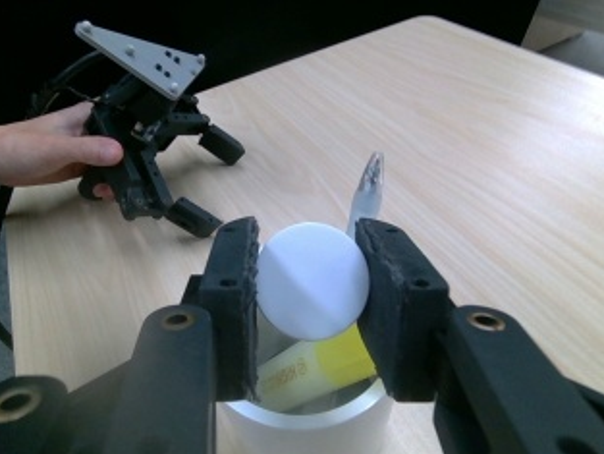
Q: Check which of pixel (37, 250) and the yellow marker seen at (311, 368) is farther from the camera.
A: pixel (37, 250)
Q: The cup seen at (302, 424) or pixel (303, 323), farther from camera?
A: cup seen at (302, 424)
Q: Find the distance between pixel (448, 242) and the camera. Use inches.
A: 12.5
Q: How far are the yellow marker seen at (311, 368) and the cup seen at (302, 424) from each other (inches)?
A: 1.0
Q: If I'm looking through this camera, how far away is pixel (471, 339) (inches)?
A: 2.6
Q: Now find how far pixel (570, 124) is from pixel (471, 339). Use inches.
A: 16.8
